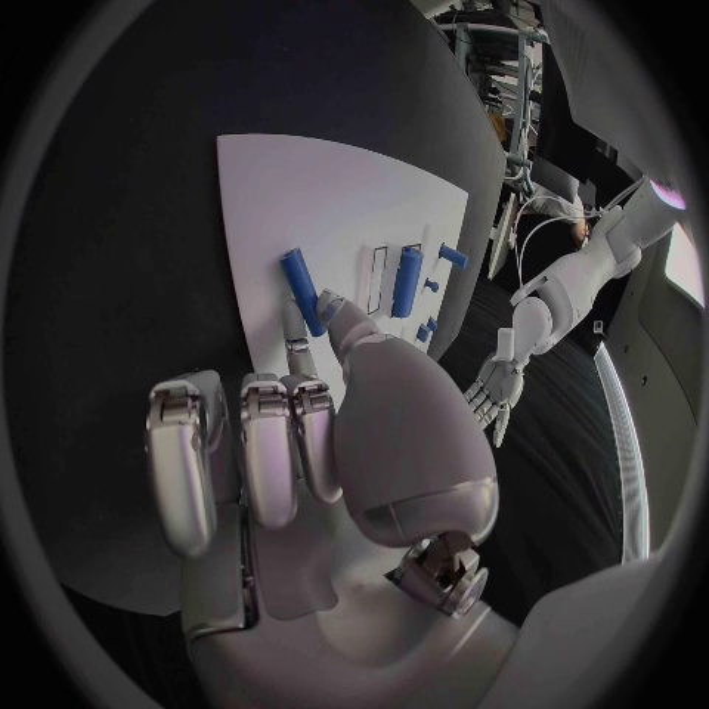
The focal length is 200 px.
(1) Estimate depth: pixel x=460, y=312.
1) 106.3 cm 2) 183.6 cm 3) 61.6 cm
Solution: 3
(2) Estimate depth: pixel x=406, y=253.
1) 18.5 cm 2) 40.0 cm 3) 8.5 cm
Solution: 1
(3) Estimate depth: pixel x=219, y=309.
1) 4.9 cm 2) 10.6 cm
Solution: 2
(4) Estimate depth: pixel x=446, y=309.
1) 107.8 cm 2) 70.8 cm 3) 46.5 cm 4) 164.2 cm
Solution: 3
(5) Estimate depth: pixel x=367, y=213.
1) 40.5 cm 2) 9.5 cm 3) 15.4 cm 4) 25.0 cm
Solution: 3
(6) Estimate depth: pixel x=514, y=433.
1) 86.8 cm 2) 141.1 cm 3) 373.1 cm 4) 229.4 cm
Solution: 1
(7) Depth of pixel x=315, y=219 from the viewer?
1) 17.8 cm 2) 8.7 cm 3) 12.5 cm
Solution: 3
